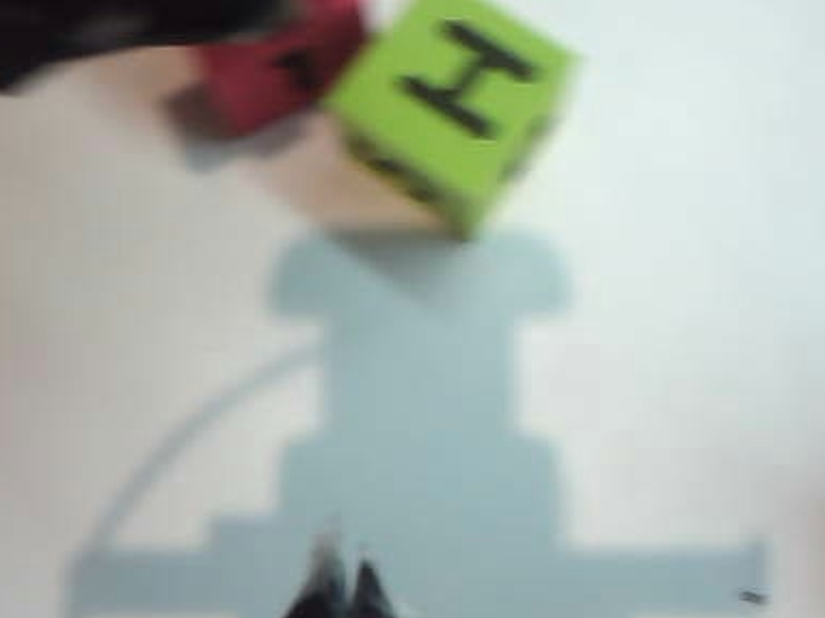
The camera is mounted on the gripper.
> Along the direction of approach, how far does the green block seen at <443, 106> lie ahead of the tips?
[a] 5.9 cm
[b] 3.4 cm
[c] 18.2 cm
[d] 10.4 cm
[c] 18.2 cm
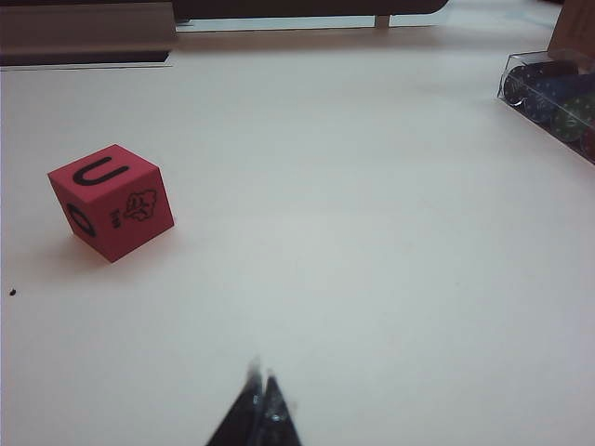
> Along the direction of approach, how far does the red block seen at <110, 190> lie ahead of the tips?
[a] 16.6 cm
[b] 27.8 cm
[a] 16.6 cm
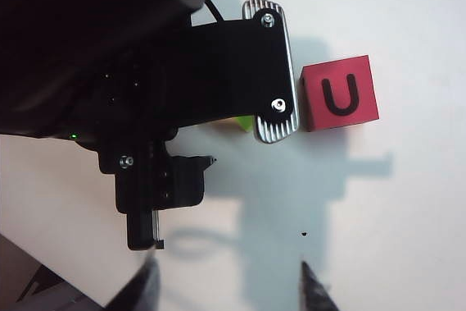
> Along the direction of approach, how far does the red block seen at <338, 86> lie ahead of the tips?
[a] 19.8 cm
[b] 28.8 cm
[a] 19.8 cm
